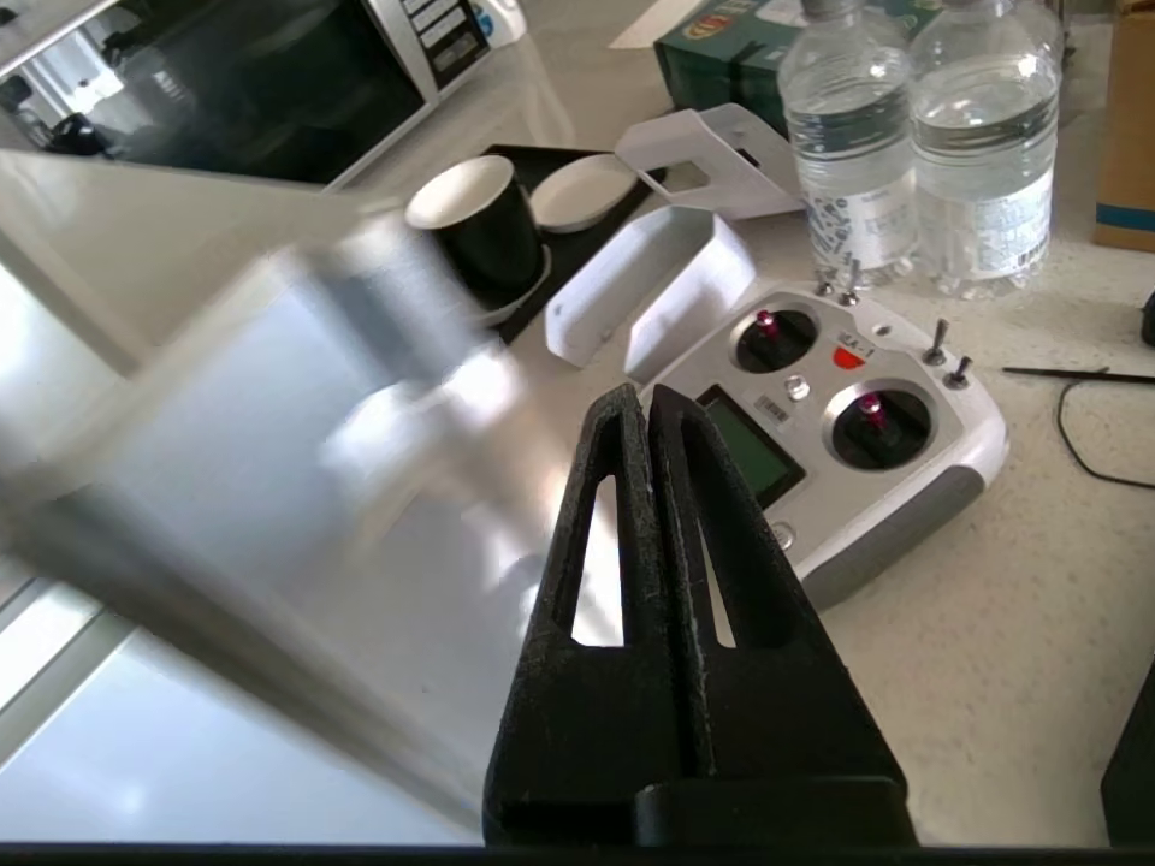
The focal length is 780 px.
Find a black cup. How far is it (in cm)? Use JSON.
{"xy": [472, 208], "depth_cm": 62.7}
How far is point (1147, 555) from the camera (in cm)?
34.6
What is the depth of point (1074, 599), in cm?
34.7
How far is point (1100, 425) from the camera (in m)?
0.394
